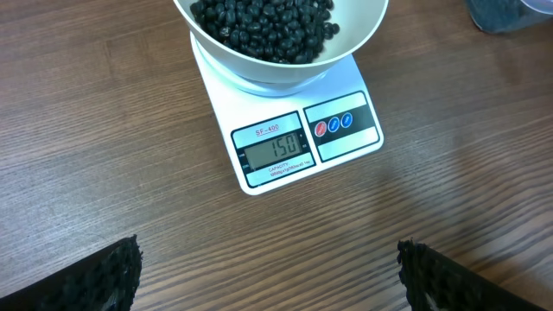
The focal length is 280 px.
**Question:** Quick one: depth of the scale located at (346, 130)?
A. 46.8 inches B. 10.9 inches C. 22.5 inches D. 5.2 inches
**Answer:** B. 10.9 inches

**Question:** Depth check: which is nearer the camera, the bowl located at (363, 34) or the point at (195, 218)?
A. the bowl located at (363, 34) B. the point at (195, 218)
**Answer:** A. the bowl located at (363, 34)

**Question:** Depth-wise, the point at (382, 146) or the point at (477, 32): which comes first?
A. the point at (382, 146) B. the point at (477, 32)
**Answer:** A. the point at (382, 146)

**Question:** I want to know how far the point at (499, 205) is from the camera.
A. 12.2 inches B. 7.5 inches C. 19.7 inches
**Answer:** A. 12.2 inches

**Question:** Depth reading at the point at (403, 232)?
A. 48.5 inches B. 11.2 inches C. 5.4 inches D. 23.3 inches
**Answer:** B. 11.2 inches

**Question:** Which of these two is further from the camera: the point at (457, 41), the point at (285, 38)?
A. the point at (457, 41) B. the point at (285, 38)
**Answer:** A. the point at (457, 41)

